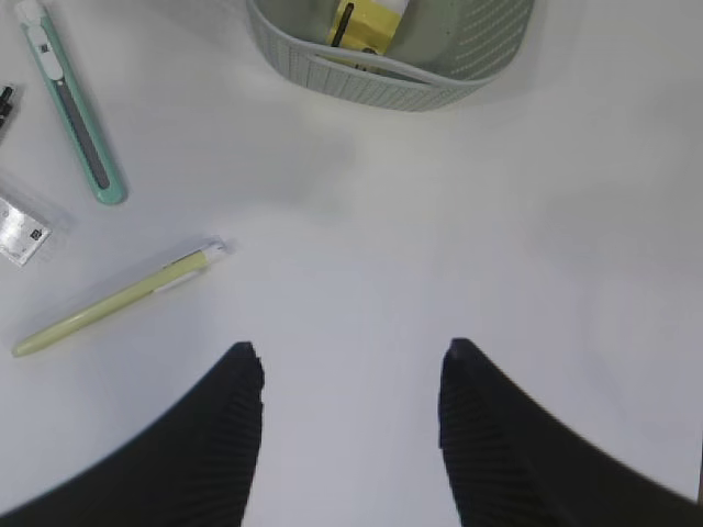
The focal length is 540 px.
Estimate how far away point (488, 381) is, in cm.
9.6
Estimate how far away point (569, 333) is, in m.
0.369
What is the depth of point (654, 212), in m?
0.387
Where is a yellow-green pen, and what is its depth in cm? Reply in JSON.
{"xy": [122, 298], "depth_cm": 31.2}
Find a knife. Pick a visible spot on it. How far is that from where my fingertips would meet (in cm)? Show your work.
Where the fingertips would meet: at (348, 355), depth ~ 12.1 cm
Knife: at (71, 110), depth ~ 31.9 cm
Forward = object depth - fingertip depth = 31.9 - 12.1 = 19.8 cm
Right of the fingertips ~ -16.4 cm
Down from the fingertips ~ -10.3 cm
Straight-line distance = sqrt(forward**2 + right**2 + down**2) = sqrt(19.8**2 + (-16.4)**2 + (-10.3)**2) = 27.7 cm
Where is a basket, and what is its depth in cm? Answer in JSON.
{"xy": [385, 82], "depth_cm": 28.2}
